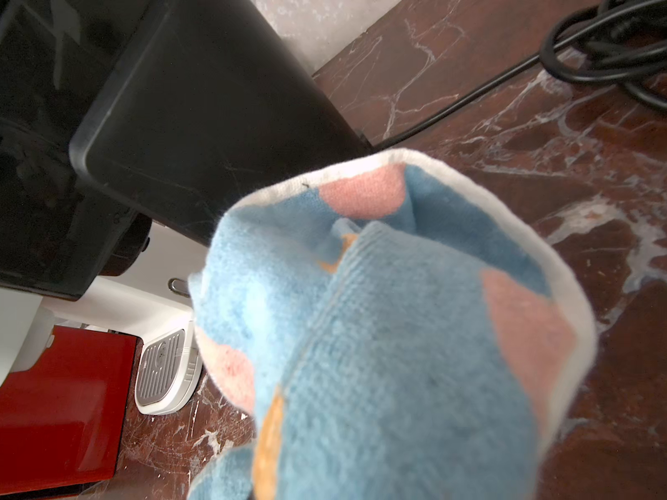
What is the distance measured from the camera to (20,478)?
0.949 feet

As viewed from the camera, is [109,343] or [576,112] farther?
[109,343]

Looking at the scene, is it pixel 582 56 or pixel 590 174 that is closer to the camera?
pixel 590 174

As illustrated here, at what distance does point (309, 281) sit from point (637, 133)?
0.215 metres

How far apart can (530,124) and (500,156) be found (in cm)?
2.6

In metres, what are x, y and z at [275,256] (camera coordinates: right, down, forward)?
(-0.014, 0.001, 0.068)

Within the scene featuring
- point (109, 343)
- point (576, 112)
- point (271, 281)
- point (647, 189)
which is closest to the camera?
point (271, 281)

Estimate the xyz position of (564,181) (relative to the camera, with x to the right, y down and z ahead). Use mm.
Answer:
(139, -39, 180)

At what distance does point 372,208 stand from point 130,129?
3.35 inches

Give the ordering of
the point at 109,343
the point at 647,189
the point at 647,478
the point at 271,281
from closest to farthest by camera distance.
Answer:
1. the point at 271,281
2. the point at 647,478
3. the point at 647,189
4. the point at 109,343

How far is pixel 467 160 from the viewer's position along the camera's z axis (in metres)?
0.223

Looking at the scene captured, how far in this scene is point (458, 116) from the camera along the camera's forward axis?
0.242 meters

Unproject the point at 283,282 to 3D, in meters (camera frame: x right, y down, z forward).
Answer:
(-0.011, 0.007, 0.062)

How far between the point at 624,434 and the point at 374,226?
0.502 ft

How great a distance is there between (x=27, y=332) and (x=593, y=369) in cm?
38.8

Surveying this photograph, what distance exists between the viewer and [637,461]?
125 millimetres

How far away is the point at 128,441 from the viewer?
0.350 meters

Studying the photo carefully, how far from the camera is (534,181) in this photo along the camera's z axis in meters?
0.190

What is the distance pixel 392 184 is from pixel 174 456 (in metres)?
0.357

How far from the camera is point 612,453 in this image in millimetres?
130

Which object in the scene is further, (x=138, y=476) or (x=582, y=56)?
(x=138, y=476)

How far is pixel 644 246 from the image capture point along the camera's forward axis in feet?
0.491

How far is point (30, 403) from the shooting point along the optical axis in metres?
0.318
